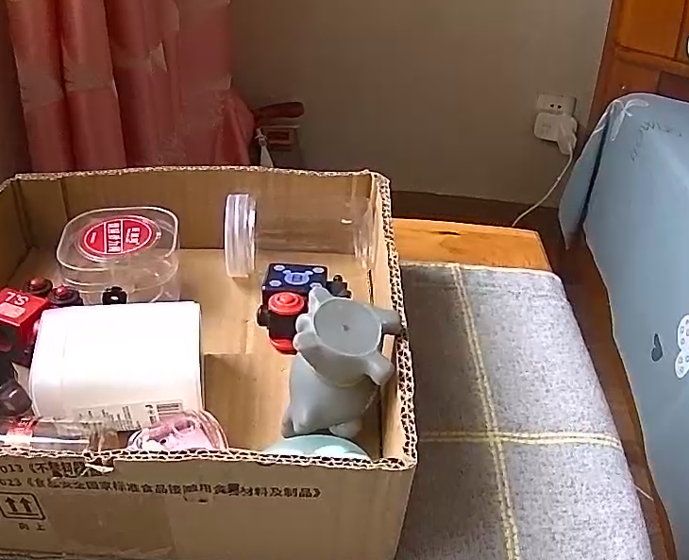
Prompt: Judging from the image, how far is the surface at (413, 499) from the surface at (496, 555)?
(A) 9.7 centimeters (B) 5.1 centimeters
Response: (B) 5.1 centimeters

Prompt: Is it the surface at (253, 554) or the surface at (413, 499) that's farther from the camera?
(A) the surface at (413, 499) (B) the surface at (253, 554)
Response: (A) the surface at (413, 499)

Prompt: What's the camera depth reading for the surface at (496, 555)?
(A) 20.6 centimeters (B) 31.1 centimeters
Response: (B) 31.1 centimeters

